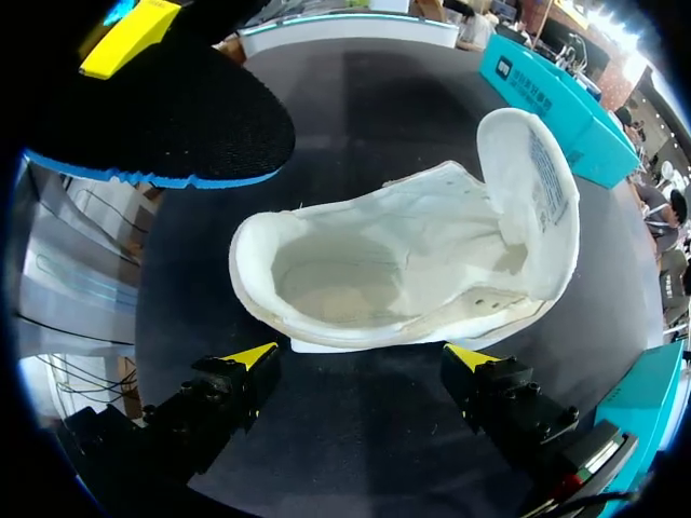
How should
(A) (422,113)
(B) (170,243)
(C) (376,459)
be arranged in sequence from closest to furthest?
(C) (376,459) → (B) (170,243) → (A) (422,113)

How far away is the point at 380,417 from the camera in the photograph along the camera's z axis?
16.6cm

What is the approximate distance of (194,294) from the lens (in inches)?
7.69

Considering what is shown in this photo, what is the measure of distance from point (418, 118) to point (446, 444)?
0.41 meters

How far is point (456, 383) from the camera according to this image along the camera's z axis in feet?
0.29

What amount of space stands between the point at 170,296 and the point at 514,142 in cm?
32.4

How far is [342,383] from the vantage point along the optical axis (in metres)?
0.17

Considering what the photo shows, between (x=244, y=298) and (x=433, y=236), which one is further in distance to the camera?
(x=433, y=236)

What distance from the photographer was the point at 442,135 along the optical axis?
26.8 cm

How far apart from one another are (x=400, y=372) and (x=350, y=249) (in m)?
0.11

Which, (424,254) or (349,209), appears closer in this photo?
(349,209)

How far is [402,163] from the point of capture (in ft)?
0.81

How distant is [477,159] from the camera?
0.841 feet

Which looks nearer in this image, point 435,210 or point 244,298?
point 244,298

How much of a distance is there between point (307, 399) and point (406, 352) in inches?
3.83

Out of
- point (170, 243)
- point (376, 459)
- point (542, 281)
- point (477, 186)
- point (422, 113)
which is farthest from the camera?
point (422, 113)

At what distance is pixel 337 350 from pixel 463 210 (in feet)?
0.48

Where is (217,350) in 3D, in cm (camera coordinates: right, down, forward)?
(-14.0, 8.3, 17.9)

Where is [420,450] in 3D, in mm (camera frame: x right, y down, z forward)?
(55, 172, 154)

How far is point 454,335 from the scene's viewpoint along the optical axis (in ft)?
0.44

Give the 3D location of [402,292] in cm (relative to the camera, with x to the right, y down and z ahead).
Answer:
(3.4, 2.3, 18.4)

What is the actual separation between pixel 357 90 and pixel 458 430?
19.25 inches

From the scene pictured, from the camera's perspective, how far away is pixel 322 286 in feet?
0.59
